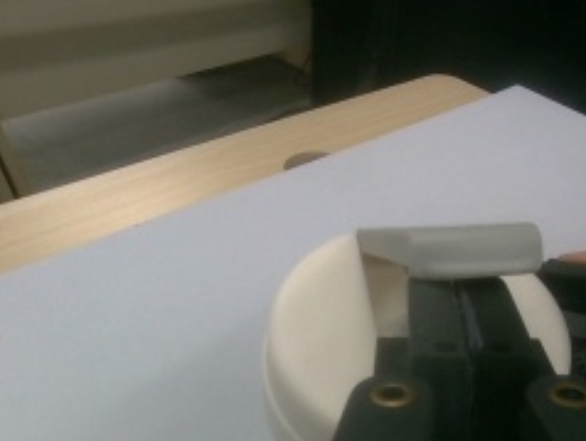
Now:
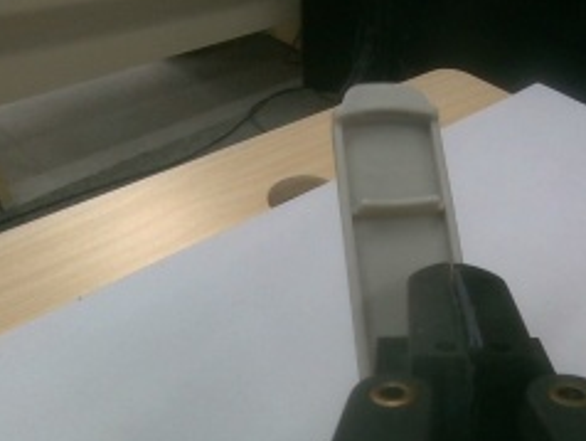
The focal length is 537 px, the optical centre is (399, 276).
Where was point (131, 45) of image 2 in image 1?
[153, 62]
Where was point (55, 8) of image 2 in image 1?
[85, 26]
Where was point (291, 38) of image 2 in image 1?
[301, 61]
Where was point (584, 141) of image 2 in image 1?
[552, 131]
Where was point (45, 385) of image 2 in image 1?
[108, 282]
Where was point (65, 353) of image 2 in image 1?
[122, 262]
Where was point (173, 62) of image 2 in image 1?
[188, 82]
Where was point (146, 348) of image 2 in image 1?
[186, 261]
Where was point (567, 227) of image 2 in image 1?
[530, 192]
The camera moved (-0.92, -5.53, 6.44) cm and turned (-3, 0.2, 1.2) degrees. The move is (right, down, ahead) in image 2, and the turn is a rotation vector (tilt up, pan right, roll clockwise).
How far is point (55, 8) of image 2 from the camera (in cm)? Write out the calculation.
Same point in image 1: (85, 26)
Lens distortion: small
With the camera's turn undone = (85, 26) rotated by (3, -0.2, -1.2) degrees = (69, -3)
Shift in x = 69 − 55 = 14 px
Pixels from centre = 69 − 399 = -330 px
Depth = (focal length × move right − pixels from centre × move ahead) ÷ shift = (537 × (-0.92) − (-330) × 6.44) ÷ 14 = (-494.04 − (-2125.2)) ÷ 14 = 1631.16 ÷ 14 = 116.5 cm
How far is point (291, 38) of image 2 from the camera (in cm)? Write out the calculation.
Same point in image 1: (301, 61)
Lens distortion: small
With the camera's turn undone = (301, 61) rotated by (3, -0.2, -1.2) degrees = (292, 30)
Shift in y = 30 − 38 = -8 px, too small to triangulate
Depth ≈ 198.4 cm
